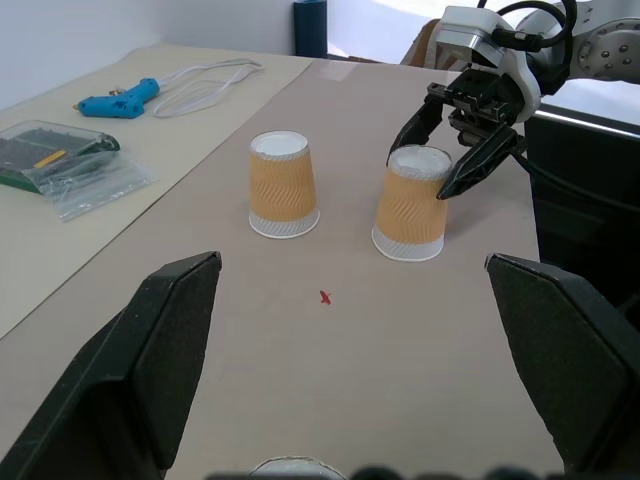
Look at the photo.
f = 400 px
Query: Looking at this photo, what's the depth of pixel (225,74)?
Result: 0.739 m.
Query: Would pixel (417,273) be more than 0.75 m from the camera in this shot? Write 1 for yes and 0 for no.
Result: 0
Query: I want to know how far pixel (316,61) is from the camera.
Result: 0.800 m.
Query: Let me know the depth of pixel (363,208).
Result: 0.411 m.
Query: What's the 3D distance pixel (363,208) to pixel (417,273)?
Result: 0.102 m.
